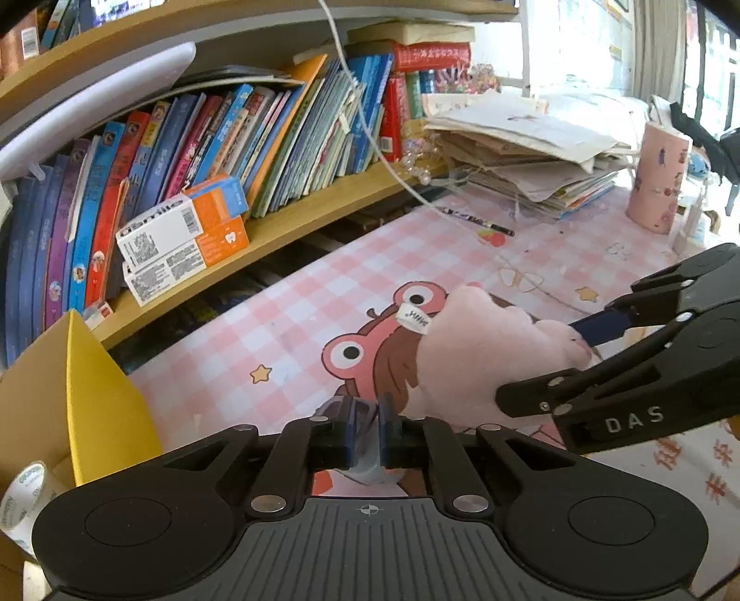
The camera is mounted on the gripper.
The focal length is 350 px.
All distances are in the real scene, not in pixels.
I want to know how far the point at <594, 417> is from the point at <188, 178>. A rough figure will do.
Roughly 41 cm
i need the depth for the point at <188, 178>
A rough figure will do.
Roughly 33 cm
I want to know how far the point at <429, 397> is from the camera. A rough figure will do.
Roughly 19 cm
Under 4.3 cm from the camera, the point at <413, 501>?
Nope
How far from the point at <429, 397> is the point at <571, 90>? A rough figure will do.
Roughly 174 cm
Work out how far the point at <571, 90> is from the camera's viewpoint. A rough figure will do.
Roughly 115 cm
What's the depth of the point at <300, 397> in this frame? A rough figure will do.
Roughly 26 cm
